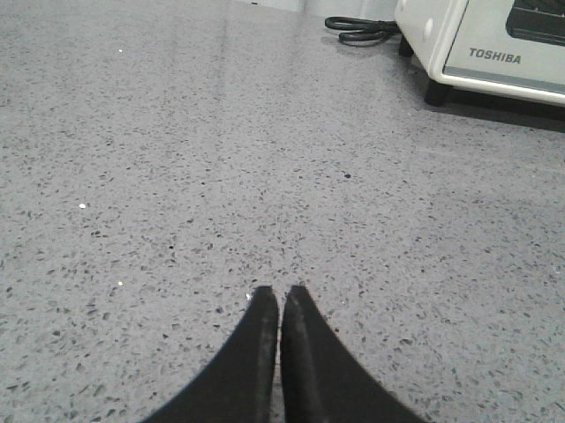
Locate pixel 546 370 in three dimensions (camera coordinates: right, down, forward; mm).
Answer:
(99, 67, 165)

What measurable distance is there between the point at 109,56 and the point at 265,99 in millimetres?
138

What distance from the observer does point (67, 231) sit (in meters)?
0.189

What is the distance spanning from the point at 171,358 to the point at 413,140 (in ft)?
0.762

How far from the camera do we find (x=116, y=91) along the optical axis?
0.311 metres

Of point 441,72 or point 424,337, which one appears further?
point 441,72

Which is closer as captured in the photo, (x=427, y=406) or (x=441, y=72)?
(x=427, y=406)

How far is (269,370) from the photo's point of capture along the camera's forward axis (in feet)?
0.245

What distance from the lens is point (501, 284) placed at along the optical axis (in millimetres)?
201

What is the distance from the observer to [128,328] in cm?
15.5

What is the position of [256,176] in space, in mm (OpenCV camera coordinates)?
(-15, -10, 246)

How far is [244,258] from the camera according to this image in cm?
19.1

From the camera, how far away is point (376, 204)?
24.0 centimetres

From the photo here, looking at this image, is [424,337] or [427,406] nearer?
[427,406]

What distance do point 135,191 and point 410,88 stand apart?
28.4 cm

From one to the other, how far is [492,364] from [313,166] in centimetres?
14.1

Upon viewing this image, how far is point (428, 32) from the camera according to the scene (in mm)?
362
